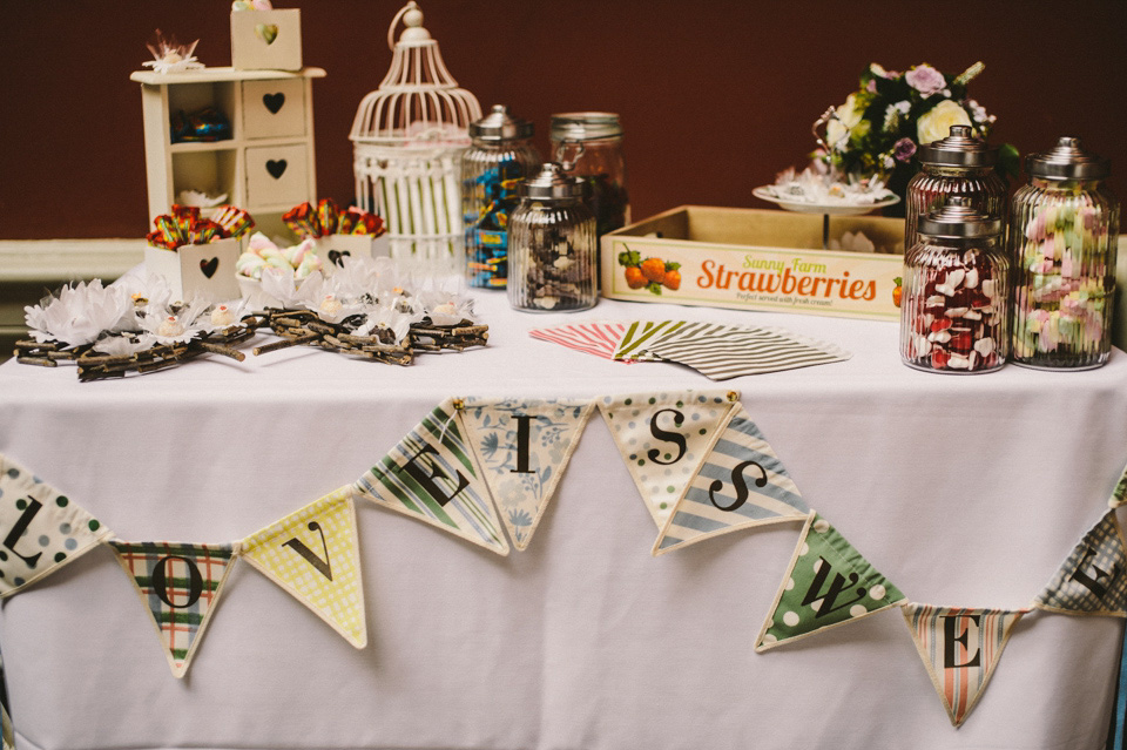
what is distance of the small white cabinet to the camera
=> 2.27 metres
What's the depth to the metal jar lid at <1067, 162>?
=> 1.74 metres
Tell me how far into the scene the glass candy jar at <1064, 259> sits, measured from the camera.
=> 1.77 metres
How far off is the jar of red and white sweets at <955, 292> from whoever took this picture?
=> 1.76 metres
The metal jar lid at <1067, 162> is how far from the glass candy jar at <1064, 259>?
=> 0.10 metres
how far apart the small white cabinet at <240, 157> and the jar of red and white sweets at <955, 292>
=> 1.01 metres
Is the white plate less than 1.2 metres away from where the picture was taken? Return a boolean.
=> false
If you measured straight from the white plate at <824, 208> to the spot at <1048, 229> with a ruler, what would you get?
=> 0.42 metres
